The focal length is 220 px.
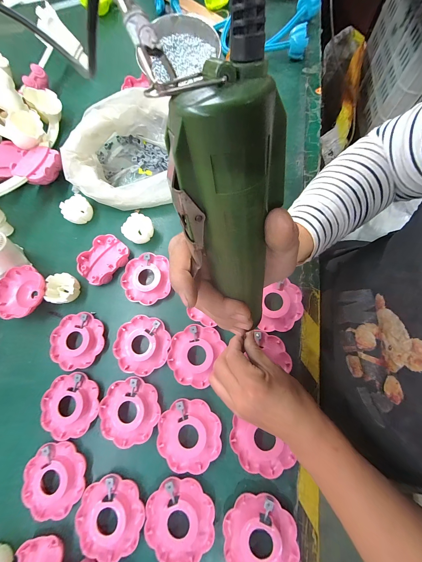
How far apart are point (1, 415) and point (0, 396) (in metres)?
0.026

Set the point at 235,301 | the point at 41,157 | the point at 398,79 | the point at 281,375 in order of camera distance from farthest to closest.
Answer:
the point at 398,79 > the point at 41,157 > the point at 281,375 > the point at 235,301

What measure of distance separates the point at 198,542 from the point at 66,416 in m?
0.231

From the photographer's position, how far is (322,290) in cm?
33.8

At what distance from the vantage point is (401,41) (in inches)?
22.86

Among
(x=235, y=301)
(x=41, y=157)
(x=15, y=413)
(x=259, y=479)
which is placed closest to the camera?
(x=235, y=301)

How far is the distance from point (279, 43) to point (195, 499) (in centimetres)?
80.1

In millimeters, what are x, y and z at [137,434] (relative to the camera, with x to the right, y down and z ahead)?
(-101, 214, 302)

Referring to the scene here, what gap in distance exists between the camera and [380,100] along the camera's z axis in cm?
66.7

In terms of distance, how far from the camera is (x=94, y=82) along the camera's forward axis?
0.515 metres

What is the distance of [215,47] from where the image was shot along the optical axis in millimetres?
409

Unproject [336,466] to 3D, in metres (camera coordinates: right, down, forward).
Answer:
(0.115, 0.171, 0.200)

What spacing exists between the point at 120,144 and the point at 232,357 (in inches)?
18.53

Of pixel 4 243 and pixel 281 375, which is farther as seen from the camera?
pixel 4 243

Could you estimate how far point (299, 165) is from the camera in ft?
1.313

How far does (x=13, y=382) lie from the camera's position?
335 millimetres

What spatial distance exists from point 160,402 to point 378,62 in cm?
111.4

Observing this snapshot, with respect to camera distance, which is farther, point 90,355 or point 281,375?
point 90,355

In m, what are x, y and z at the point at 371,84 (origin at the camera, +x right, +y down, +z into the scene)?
(0.529, -0.649, 0.717)

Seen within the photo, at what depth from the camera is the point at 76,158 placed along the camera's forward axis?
36.6 centimetres

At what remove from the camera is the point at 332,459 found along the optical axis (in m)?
0.202

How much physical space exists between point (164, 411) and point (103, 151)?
1.635ft
